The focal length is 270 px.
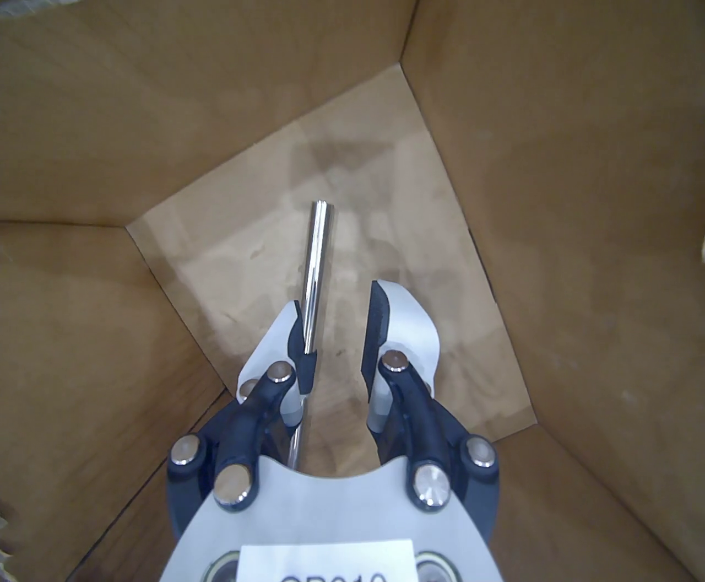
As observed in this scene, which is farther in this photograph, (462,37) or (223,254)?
(223,254)

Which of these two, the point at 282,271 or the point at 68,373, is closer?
the point at 68,373

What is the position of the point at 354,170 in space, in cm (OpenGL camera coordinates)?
(0.8, 8.1, -17.9)

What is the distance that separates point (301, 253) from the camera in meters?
0.192

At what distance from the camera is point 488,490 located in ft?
0.198

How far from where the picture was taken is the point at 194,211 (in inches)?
7.54

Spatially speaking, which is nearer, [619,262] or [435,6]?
[619,262]

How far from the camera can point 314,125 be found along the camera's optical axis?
176mm

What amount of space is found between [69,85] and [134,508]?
173 mm

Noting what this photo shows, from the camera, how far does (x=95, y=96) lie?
8.7cm

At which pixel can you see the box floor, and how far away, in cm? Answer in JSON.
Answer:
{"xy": [385, 182], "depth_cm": 17.9}

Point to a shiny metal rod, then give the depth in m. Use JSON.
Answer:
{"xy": [318, 247], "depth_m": 0.179}

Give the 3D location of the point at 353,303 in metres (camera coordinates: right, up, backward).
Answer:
(0.008, -0.011, -0.199)

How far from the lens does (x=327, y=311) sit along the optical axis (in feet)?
0.659

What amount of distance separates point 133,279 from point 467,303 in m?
0.238

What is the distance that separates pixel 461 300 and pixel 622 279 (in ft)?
0.374

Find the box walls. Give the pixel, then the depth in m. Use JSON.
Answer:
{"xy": [551, 165], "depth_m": 0.089}

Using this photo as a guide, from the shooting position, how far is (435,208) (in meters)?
0.181

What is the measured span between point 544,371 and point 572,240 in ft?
0.354

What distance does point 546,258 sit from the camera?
0.379 ft
